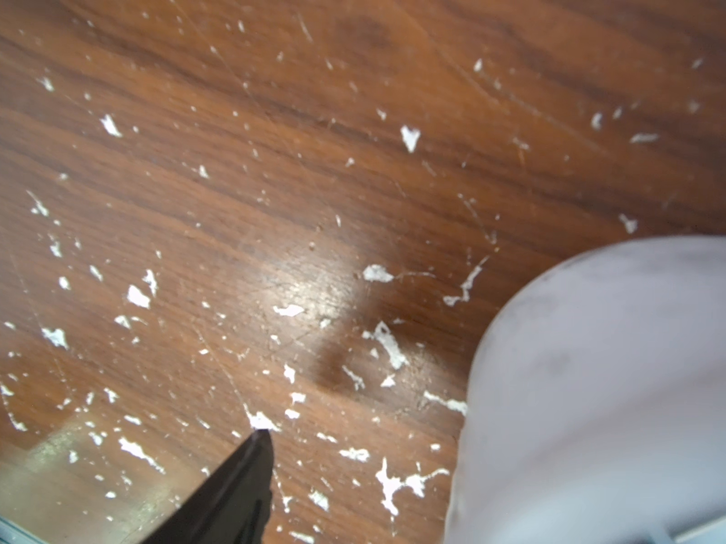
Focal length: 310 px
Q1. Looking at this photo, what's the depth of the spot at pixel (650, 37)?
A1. 6.1 cm

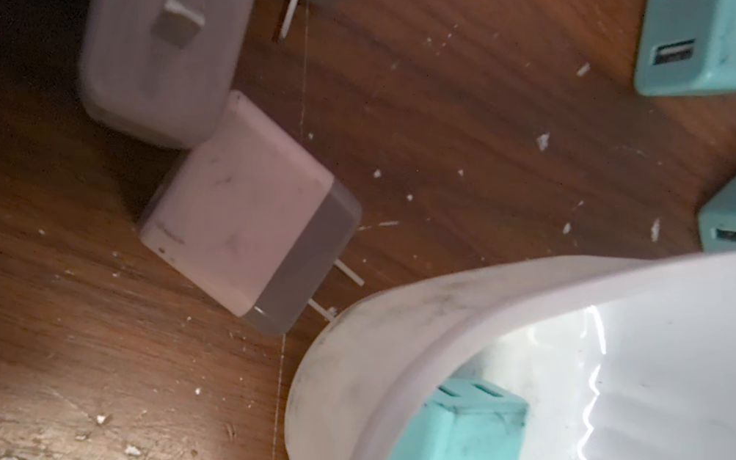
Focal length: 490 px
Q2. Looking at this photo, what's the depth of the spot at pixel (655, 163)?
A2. 22.7 cm

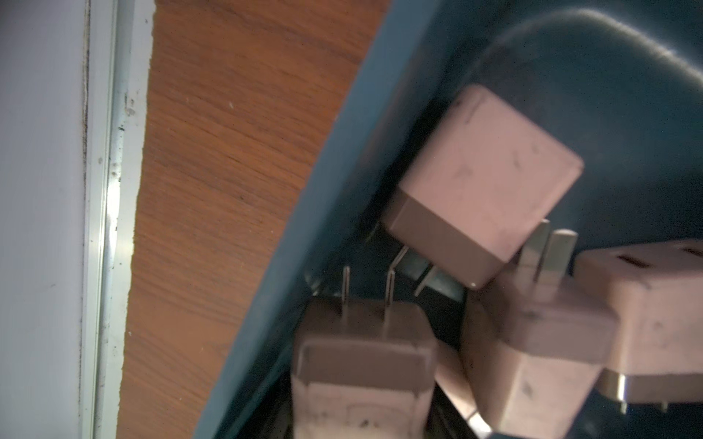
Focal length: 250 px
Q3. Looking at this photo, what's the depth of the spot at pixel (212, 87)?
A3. 10.5 cm

